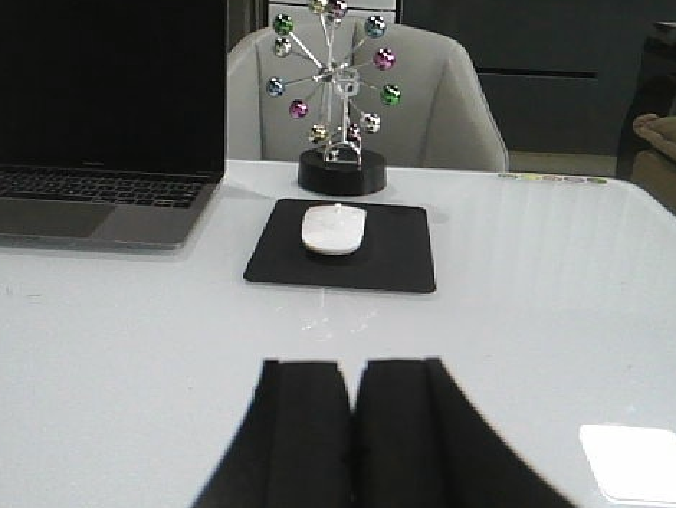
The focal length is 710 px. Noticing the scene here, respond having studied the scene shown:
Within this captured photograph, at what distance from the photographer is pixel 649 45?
212.5 centimetres

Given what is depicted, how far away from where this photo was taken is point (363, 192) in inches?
31.51

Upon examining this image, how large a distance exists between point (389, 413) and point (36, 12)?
0.80 meters

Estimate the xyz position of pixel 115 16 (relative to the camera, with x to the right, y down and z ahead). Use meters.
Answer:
(-0.244, -0.261, 0.772)

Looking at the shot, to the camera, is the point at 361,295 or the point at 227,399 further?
the point at 361,295

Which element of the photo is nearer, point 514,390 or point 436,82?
point 514,390

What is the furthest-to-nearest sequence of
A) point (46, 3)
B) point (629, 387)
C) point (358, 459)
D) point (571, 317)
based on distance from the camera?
point (46, 3) > point (571, 317) > point (629, 387) > point (358, 459)

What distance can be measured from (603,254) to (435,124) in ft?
1.31

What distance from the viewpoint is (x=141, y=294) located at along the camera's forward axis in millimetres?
564

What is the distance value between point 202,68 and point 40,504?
1.762 feet

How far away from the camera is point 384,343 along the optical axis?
1.681ft

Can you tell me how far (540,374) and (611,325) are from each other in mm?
103

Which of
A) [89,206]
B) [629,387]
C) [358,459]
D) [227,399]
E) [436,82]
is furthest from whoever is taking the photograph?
[436,82]

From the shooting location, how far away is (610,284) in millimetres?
617

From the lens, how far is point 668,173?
1521mm

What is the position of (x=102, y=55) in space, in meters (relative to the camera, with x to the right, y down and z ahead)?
(-0.262, -0.221, 0.784)

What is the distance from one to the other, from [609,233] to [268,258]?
35.4 centimetres

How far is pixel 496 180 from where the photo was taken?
870 mm

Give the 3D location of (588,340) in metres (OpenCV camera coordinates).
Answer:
(0.185, 0.063, 0.528)

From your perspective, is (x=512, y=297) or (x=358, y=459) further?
(x=512, y=297)

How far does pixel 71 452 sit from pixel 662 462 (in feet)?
1.08

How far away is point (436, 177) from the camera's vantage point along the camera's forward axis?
2.855ft

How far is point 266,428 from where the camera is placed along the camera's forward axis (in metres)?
0.10
